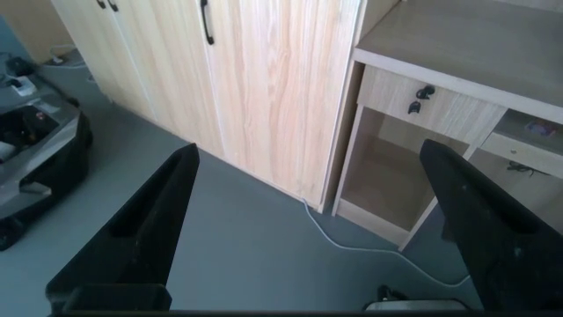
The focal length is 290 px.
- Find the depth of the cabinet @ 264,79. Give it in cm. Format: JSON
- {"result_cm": 81}
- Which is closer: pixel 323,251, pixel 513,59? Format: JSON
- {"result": "pixel 513,59"}
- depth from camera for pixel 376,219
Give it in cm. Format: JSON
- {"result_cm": 102}
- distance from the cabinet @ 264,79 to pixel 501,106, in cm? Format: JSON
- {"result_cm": 55}
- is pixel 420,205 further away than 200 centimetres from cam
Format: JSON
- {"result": false}
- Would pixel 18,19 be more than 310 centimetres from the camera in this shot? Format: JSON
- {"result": false}
